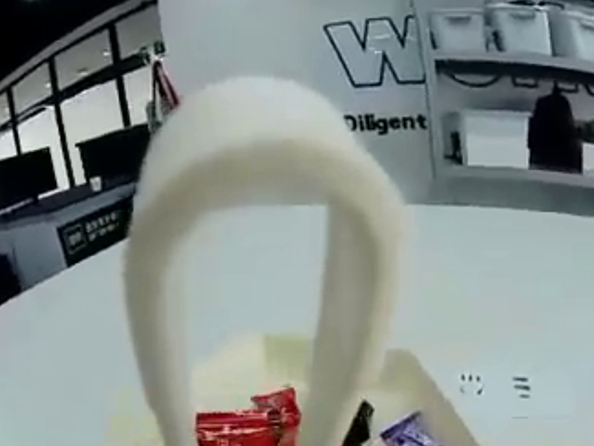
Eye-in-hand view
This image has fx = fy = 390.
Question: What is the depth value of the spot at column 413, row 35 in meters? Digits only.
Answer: 2.03

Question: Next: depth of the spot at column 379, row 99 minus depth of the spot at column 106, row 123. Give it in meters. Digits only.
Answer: -1.16

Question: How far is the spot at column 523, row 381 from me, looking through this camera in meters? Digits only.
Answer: 0.25

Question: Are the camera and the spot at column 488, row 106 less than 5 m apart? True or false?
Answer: True

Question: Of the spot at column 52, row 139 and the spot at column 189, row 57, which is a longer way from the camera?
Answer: spot at column 52, row 139

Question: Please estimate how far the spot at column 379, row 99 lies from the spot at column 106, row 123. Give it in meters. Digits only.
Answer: 2.59

